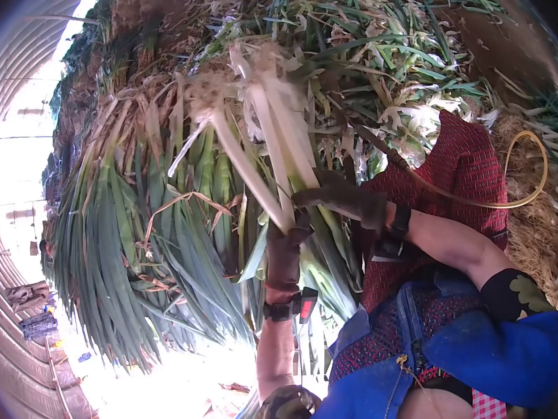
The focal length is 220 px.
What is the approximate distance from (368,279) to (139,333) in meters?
0.623

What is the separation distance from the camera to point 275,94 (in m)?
0.301

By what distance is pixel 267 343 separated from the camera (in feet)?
1.071

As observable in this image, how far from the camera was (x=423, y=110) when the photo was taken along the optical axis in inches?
22.57

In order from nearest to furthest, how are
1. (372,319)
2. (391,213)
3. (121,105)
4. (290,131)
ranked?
1. (372,319)
2. (391,213)
3. (290,131)
4. (121,105)

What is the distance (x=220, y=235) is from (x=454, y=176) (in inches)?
22.09

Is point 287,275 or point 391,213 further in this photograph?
point 287,275

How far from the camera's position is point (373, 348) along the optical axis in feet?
0.663

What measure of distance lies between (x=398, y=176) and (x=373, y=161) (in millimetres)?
331

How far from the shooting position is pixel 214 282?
0.534m

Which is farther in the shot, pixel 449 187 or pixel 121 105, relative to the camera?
pixel 121 105

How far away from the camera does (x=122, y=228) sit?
1.628 ft

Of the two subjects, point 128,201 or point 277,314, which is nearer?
point 277,314

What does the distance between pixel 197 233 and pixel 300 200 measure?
315 mm

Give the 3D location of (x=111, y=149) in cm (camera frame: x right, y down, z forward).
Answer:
(-50.2, -18.5, 48.5)

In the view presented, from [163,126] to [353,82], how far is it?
0.639 m

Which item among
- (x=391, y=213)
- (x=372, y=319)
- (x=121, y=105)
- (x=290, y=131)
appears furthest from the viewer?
(x=121, y=105)

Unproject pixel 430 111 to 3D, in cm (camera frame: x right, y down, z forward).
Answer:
(53.8, -35.1, 56.7)

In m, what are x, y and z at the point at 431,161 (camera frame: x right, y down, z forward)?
(0.370, -0.120, 0.417)

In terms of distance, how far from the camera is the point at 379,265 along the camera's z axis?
391 millimetres

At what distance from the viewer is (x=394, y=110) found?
575mm

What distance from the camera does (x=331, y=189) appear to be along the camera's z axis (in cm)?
33.3

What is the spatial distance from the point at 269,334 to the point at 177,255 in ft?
1.121
